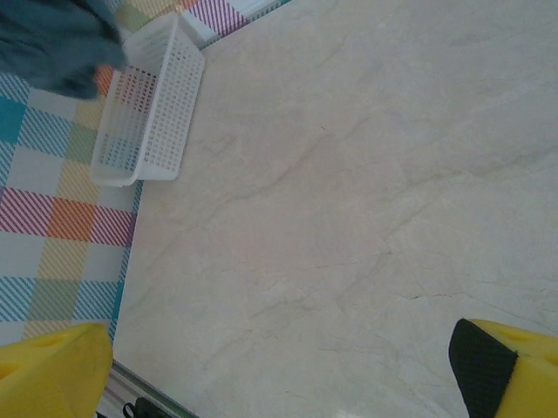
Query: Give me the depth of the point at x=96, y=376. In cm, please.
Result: Maybe 8.8 cm.
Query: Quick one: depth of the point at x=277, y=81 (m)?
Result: Close to 0.565 m.
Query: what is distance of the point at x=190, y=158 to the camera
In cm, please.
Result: 69.6 cm from the camera.
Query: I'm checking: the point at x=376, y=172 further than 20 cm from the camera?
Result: yes
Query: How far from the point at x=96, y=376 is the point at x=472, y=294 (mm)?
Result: ~326 mm
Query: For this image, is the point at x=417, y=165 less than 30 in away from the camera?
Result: yes
